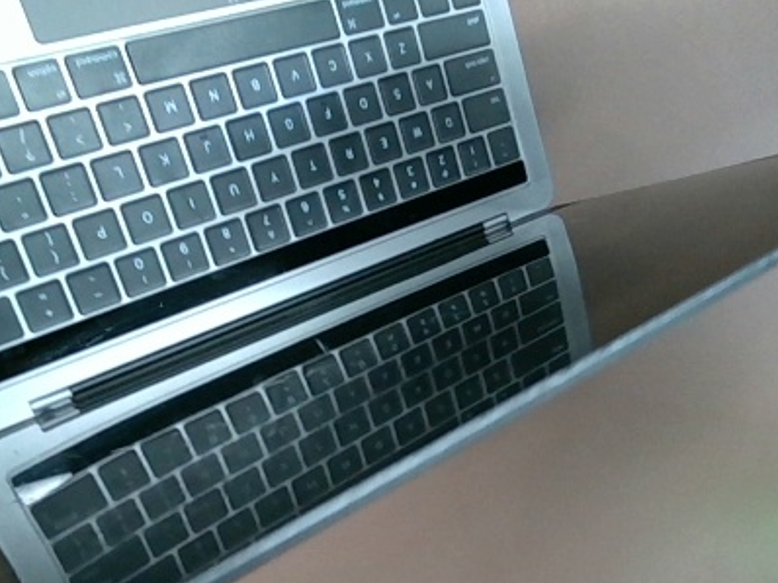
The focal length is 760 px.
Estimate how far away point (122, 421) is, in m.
0.287
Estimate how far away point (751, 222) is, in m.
0.229
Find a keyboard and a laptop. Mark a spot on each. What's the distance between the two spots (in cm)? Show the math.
Keyboard: at (59, 194), depth ≈ 27.7 cm
Laptop: at (180, 175), depth ≈ 29.6 cm
Gap in the image plane ≈ 4.3 cm
Depth gap = 29.6 - 27.7 = 1.9 cm
Total distance = √(gap in the image plane² + depth gap²) = √(4.3² + 1.9²) = 4.7 cm
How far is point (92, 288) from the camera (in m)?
0.285
